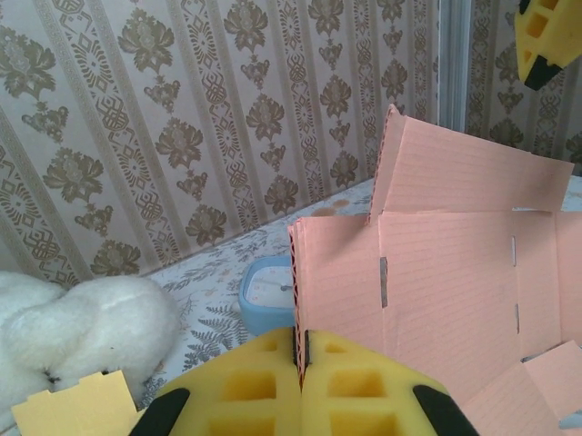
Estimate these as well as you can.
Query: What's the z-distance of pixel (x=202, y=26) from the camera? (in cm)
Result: Pixel (x=202, y=26) sits about 47.4 centimetres away.
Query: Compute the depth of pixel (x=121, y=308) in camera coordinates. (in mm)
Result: It's 297 millimetres away.
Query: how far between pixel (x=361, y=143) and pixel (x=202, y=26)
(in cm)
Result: The distance is about 34.8 centimetres.
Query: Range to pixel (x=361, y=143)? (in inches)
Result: It's 26.9 inches away.
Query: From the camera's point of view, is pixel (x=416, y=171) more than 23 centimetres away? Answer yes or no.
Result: No.
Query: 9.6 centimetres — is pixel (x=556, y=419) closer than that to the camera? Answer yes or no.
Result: No.
